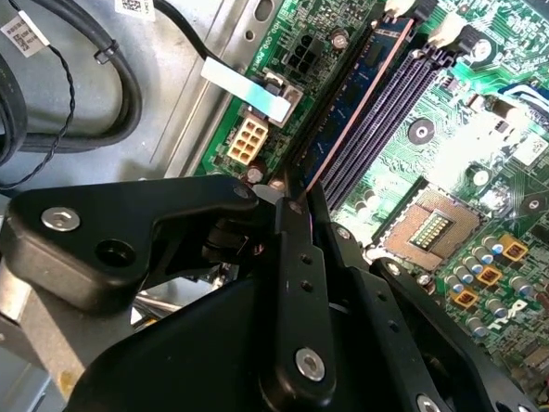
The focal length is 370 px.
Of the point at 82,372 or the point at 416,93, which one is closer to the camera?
the point at 82,372

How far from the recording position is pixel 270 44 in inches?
5.69

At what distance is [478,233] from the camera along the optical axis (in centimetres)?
18.8

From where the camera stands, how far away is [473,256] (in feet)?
0.635

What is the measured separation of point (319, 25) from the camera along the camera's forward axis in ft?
0.463

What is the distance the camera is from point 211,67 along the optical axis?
0.443 feet

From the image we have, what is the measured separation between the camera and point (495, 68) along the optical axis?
0.150m

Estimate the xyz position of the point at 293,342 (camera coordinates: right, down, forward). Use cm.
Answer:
(0.3, 2.4, 6.6)

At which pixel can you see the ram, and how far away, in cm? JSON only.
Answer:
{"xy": [357, 107], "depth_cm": 13.3}

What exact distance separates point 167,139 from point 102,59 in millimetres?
44

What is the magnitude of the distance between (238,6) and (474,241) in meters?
0.163

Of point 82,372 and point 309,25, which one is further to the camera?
point 309,25

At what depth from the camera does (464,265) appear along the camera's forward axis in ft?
0.647

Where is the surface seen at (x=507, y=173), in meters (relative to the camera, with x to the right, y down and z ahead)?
(0.113, -0.015, 0.173)

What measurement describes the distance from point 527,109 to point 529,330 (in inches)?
5.67

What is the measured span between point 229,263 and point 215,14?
10.6cm

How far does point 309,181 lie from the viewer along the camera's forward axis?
145 millimetres
